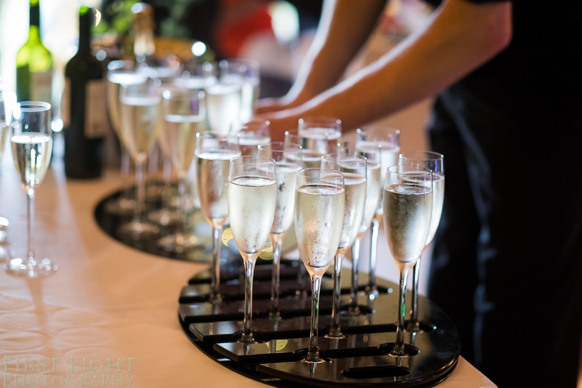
Query: So how far is the wine bottle seen at (84, 105) from the bottle label seen at (95, 109)? A rough figure will do. Don't use digits.
Result: Two centimetres.
Query: how far away is the bottle neck seen at (85, 29) from the camera in this shot
A rough figure will do. Don't use digits.
Result: One hundred sixty-one centimetres.
Query: What's the 3D distance the champagne flute seen at (318, 233) to pixel (214, 111)? A rough figure will do. Don't use digits.
Result: Sixty-one centimetres.
Query: Is the bottle label seen at (95, 109) nearer than 400 centimetres to the camera or not?
Result: Yes.
Query: does the camera sit more than 300 centimetres from the champagne glass base seen at (30, 268)
Result: No.
Query: hey which is further back, the wine bottle seen at (84, 105) or the champagne flute seen at (318, 233)
Result: The wine bottle.
Query: Can you tell if the champagne glass stem seen at (401, 311) is closer to the camera than pixel (214, 111)?
Result: Yes.
